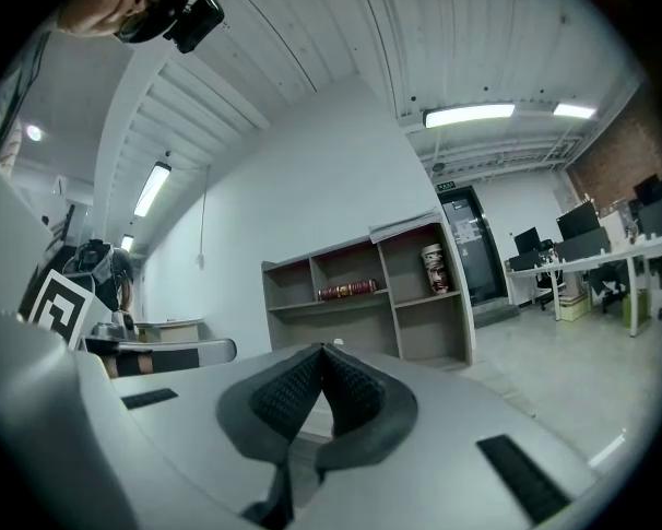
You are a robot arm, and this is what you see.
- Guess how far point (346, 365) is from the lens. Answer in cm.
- Approximately 8 centimeters
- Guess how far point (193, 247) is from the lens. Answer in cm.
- Approximately 144 centimeters
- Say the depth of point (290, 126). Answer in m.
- Approximately 1.12 meters
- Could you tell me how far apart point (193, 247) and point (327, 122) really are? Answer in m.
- Approximately 1.73 meters
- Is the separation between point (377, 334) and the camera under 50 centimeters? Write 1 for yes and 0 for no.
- 0
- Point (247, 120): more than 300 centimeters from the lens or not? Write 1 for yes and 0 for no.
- 0
